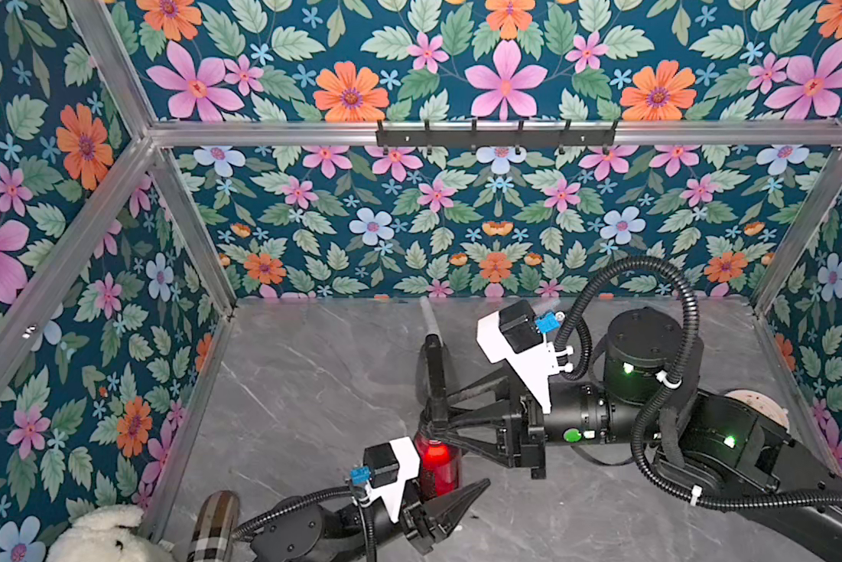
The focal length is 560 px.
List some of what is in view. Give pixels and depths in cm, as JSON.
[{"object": "black hook rail", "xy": [426, 138], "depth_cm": 93.0}]
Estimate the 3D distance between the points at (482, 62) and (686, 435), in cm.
68.4
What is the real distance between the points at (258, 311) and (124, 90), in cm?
48.3
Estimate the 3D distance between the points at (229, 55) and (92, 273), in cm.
39.4
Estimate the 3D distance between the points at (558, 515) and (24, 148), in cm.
91.4
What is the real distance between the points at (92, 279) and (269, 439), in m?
0.38
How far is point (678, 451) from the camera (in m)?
0.45
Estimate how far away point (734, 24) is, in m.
0.84
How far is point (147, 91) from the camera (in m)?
0.91
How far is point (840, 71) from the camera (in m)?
0.89
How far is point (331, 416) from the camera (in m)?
1.05
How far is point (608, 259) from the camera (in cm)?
119.0
